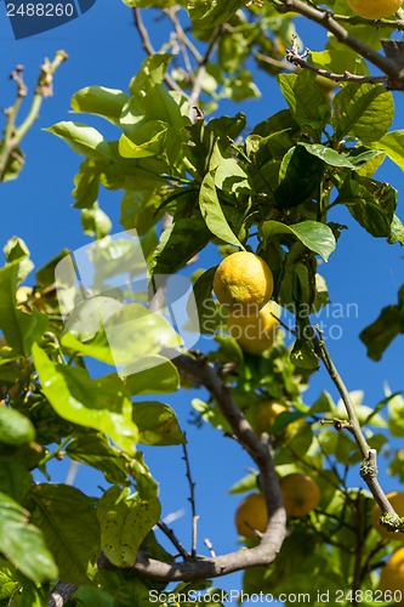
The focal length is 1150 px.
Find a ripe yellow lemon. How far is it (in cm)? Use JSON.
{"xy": [243, 282], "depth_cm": 123.4}
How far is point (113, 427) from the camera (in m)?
1.024
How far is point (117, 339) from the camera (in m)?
1.141
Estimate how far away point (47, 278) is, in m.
1.836
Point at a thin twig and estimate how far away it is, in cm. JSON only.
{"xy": [357, 432], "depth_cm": 128.7}
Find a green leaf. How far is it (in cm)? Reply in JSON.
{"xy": [119, 333], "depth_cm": 114.4}
